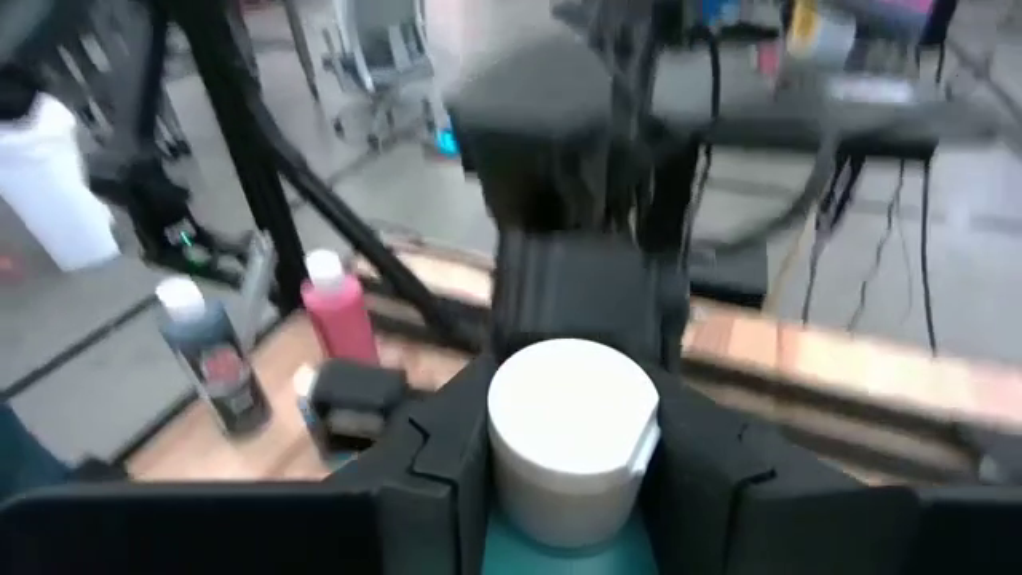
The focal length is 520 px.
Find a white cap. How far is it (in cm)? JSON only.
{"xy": [179, 294], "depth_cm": 41.0}
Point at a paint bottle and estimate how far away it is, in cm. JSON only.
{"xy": [197, 328], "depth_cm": 41.7}
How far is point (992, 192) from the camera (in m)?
2.563
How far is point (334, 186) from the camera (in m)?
2.753
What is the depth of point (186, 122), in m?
3.402
